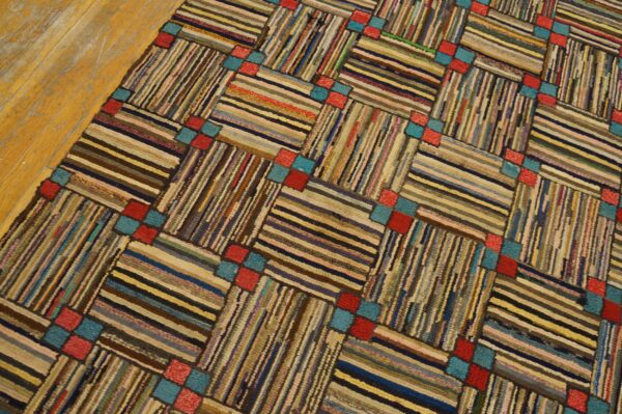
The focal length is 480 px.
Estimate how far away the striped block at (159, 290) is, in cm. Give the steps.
Endpoints: (111, 269), (215, 323)
Actual span ~ 24.4 cm
Span in pixels = sqrt((215 - 111)**2 + (323 - 269)**2) = 117 px
Depth = focal length * actual span / span in pixels = 480 * 24.4 / 117 = 100.1 cm
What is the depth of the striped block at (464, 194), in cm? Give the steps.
Endpoints: (408, 167), (510, 207)
Actual span ~ 26.7 cm
Span in pixels = sqrt((510 - 408)**2 + (207 - 167)**2) = 110 px
Depth = focal length * actual span / span in pixels = 480 * 26.7 / 110 = 116.5 cm
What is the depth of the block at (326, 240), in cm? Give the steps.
Endpoints: (265, 216), (374, 261)
Actual span ~ 26.6 cm
Span in pixels = sqrt((374 - 265)**2 + (261 - 216)**2) = 118 px
Depth = focal length * actual span / span in pixels = 480 * 26.6 / 118 = 108.2 cm
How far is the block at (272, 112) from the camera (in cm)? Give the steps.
Endpoints: (221, 94), (312, 128)
Actual span ~ 24.5 cm
Span in pixels = sqrt((312 - 221)**2 + (128 - 94)**2) = 97 px
Depth = focal length * actual span / span in pixels = 480 * 24.5 / 97 = 121.2 cm
